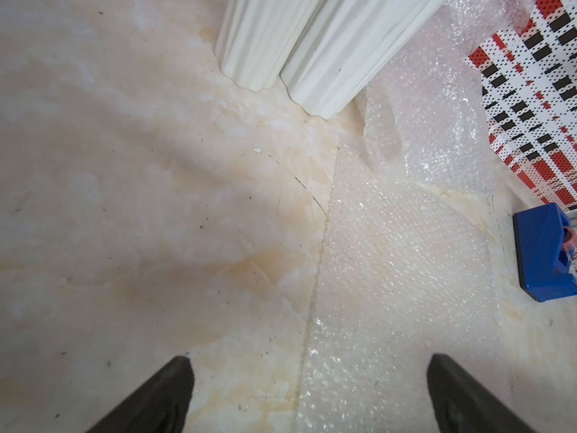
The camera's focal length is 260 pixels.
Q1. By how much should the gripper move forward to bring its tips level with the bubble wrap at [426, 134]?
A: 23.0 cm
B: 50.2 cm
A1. A

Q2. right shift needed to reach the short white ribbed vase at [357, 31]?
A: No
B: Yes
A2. B

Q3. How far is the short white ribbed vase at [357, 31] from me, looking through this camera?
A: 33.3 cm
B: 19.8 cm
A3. B

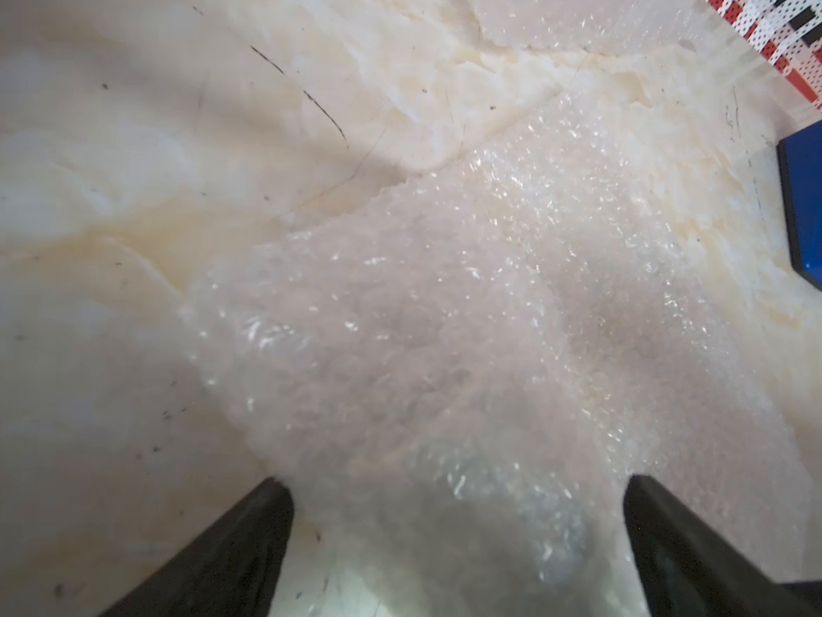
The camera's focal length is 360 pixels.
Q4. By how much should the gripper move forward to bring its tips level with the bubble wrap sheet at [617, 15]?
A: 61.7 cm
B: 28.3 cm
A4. B

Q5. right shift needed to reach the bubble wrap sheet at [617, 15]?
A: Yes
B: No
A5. A

